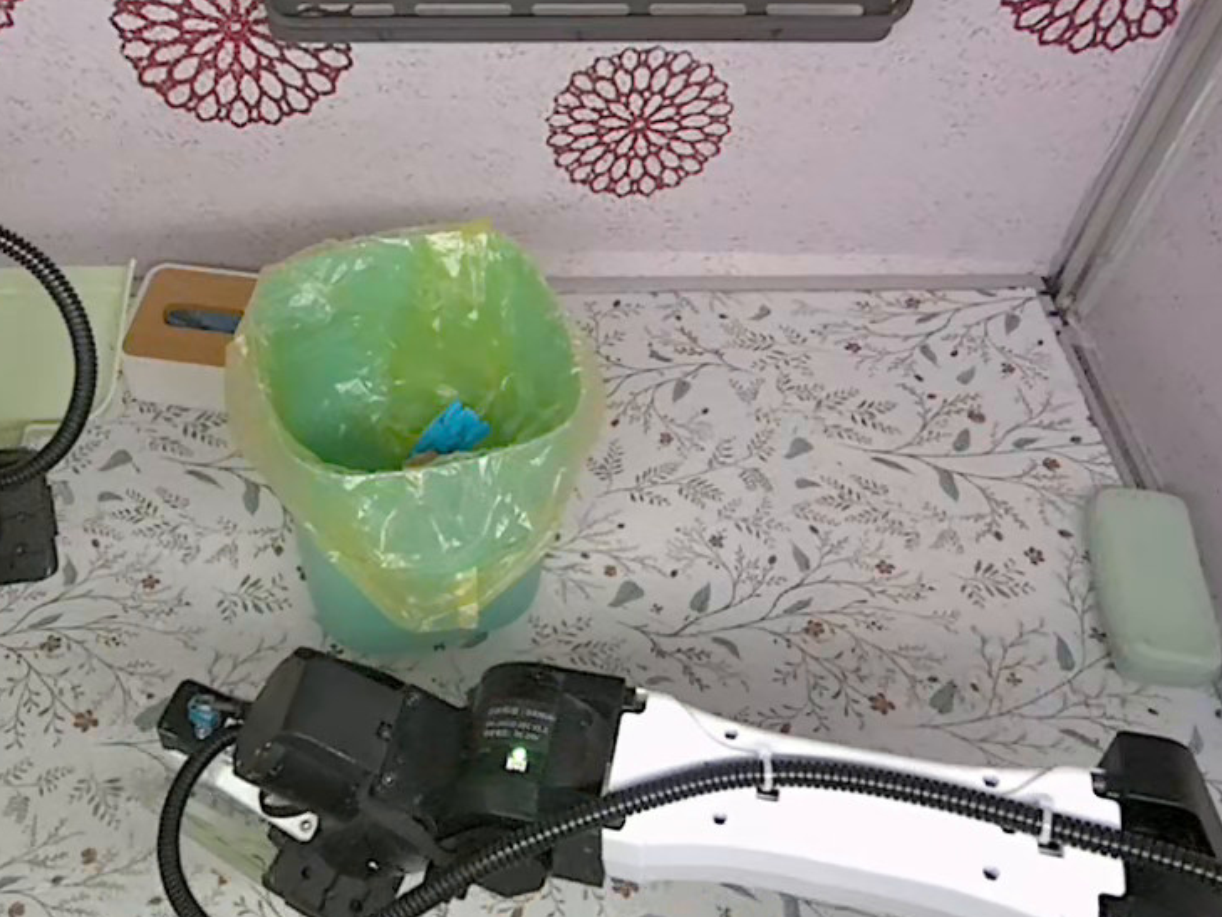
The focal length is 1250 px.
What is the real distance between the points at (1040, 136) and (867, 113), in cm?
16.5
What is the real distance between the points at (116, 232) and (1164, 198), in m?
0.987
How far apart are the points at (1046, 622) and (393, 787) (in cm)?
71.3
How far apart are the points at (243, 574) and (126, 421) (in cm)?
20.1
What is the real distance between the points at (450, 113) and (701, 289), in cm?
31.5
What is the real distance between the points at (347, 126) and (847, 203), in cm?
49.6
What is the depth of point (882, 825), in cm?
44.9
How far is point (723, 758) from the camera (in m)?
0.475
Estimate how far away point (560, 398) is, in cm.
84.1
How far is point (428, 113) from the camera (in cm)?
113.5
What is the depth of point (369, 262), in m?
0.892
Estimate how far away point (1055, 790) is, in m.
0.448
